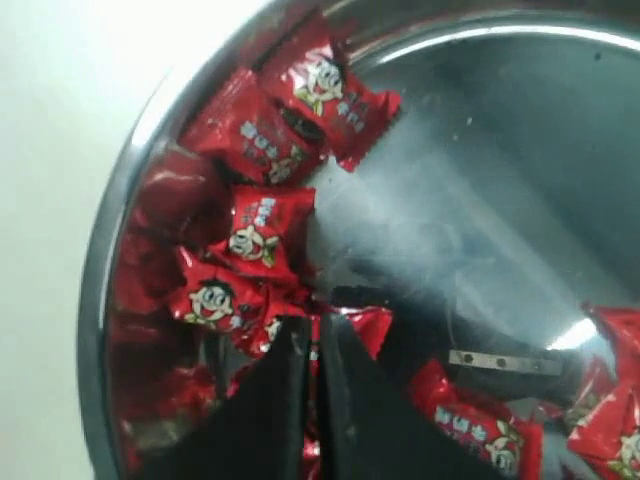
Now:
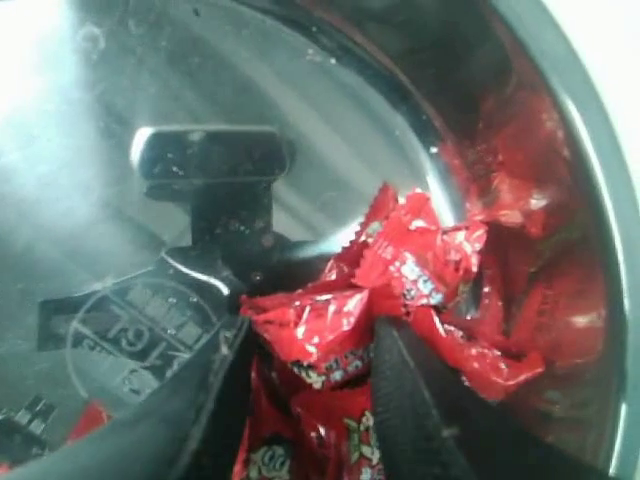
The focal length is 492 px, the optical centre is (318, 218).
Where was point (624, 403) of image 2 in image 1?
out of view
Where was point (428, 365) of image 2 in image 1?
on the gripper
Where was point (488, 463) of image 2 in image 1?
on the gripper
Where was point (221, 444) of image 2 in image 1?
on the gripper
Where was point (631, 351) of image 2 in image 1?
out of view
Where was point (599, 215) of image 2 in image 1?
out of view
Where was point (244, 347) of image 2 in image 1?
on the gripper
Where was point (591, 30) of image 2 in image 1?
out of view
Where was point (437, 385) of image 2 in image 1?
on the gripper
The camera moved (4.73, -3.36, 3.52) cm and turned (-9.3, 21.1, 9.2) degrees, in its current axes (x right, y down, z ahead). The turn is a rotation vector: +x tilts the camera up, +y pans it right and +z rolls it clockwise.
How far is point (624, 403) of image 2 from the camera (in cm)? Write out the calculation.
In image 1: out of view, so can't triangulate
Depth by eye ≈ 11.0 cm
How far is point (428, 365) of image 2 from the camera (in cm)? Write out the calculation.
In image 1: it moves with the camera, so can't triangulate
Depth by eye ≈ 9.1 cm
